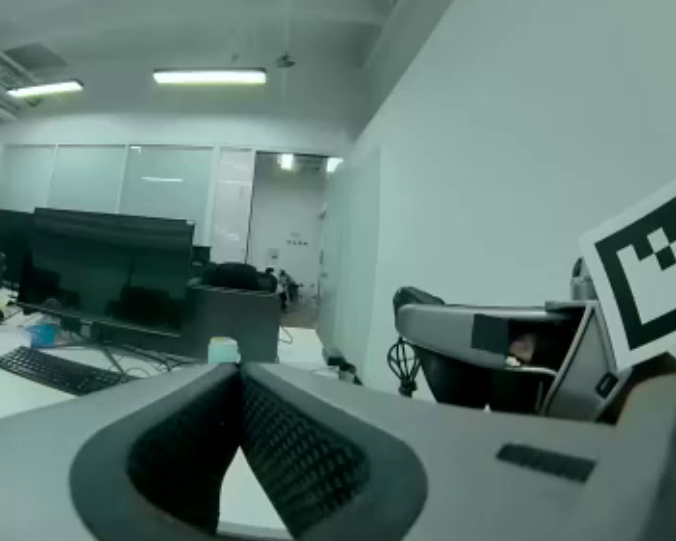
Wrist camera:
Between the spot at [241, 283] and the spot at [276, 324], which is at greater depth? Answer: The spot at [241, 283].
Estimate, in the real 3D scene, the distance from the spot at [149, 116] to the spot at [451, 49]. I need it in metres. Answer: 3.98 meters.
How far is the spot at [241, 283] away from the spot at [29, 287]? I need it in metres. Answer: 1.41 meters.
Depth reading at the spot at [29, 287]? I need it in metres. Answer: 0.68 meters.
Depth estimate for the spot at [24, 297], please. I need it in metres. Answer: 0.67 meters.
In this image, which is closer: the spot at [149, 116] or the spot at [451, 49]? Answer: The spot at [451, 49].
